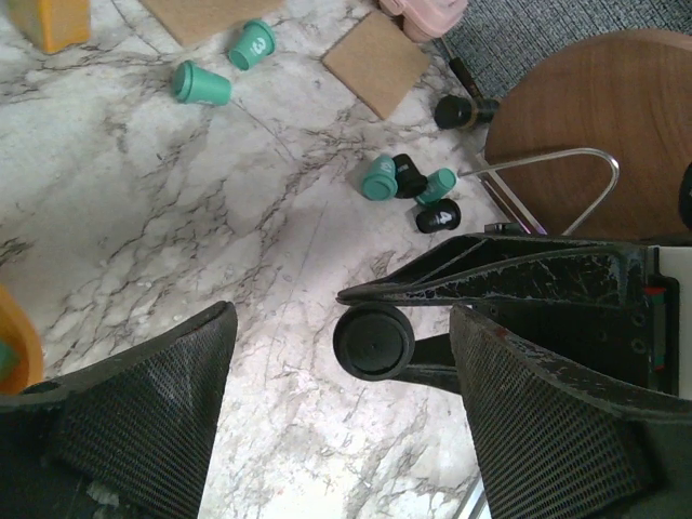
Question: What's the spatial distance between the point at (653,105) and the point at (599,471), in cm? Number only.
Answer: 44.7

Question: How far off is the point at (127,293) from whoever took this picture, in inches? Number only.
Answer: 12.0

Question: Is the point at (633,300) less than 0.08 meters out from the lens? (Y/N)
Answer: N.

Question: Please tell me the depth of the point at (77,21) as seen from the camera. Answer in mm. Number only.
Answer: 323

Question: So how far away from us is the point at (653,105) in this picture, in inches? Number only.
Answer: 15.3

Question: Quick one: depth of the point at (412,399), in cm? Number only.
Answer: 39.5

